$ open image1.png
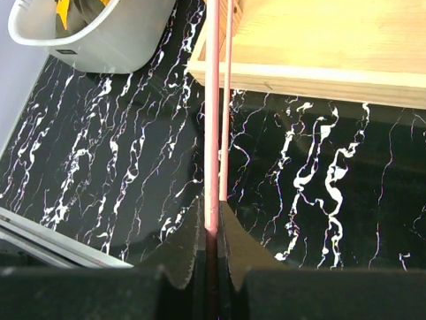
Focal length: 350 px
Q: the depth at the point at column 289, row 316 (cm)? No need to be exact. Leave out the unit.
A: 3
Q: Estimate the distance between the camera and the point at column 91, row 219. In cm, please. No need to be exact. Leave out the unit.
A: 59
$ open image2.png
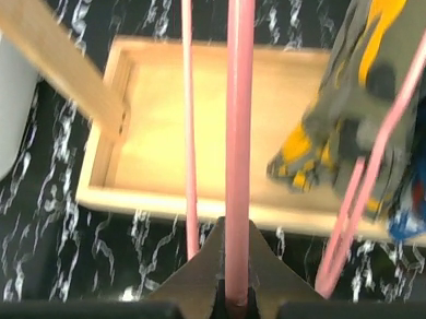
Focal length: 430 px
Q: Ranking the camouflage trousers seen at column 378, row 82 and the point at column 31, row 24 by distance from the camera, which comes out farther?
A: point at column 31, row 24
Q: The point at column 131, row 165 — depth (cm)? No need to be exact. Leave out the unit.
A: 61
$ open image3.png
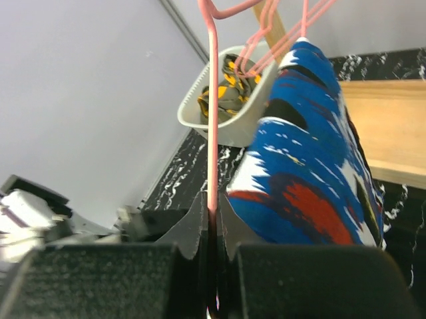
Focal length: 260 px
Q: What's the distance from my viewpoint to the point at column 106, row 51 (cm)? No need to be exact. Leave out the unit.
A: 84
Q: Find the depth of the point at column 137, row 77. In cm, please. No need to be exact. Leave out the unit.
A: 93
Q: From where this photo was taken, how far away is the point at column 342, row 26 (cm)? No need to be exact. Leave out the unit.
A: 72
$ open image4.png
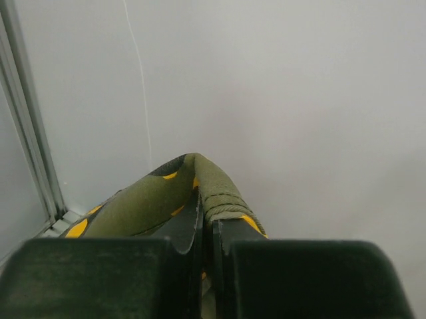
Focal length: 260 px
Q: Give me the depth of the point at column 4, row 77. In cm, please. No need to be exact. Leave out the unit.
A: 38
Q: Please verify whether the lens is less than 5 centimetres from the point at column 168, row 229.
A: no
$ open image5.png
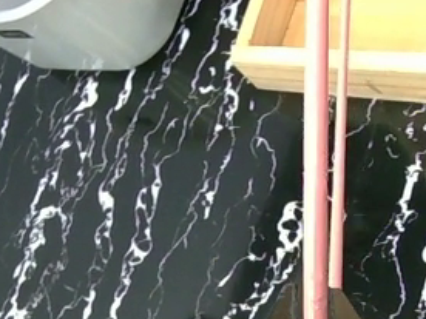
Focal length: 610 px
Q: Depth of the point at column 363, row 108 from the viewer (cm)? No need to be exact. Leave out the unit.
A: 52
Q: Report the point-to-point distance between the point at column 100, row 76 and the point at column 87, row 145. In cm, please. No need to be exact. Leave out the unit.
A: 9
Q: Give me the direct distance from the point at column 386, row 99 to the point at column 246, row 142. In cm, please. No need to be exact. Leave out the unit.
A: 14
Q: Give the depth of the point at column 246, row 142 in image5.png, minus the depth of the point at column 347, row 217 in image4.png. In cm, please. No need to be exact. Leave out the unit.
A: 24
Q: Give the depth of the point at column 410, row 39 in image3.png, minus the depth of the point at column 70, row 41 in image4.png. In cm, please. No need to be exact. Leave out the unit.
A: 33
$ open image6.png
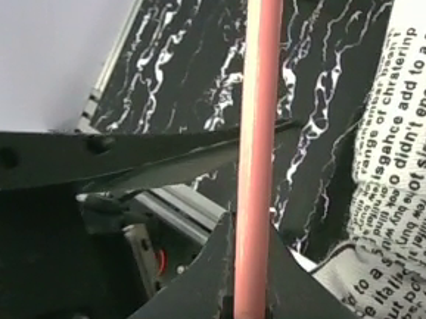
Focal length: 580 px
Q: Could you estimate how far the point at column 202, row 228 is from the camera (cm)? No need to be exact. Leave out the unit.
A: 72
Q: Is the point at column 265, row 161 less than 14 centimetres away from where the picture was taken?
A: yes
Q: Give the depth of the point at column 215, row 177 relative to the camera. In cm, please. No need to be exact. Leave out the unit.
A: 71
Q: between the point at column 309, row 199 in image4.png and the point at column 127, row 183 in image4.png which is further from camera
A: point at column 127, row 183 in image4.png
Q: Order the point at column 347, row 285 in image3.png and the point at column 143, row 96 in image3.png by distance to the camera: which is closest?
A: point at column 347, row 285 in image3.png
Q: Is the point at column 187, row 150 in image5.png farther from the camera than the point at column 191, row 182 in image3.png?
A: no
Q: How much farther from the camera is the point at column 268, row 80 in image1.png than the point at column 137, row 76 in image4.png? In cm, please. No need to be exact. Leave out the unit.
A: 16
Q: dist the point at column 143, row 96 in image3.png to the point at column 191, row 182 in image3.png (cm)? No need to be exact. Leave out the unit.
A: 37
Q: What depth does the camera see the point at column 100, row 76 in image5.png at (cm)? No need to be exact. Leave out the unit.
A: 72
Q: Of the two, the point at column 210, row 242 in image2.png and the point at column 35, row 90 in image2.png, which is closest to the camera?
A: point at column 210, row 242 in image2.png
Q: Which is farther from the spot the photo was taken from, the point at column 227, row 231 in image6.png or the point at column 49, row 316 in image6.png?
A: point at column 49, row 316 in image6.png
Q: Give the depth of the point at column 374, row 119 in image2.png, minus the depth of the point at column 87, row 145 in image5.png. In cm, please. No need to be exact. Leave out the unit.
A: -48
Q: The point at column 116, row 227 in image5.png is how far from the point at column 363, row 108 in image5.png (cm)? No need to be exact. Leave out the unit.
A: 27
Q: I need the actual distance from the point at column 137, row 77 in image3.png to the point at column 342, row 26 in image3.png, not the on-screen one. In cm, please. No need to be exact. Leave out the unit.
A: 67
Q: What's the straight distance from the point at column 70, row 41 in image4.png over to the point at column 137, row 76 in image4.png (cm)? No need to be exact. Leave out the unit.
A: 10
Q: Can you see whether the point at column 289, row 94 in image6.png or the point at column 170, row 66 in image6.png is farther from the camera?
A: point at column 170, row 66 in image6.png
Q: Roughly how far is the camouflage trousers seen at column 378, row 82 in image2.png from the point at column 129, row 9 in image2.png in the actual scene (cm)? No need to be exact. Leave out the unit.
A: 56
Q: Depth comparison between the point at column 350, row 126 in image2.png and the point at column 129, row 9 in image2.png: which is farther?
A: point at column 129, row 9 in image2.png
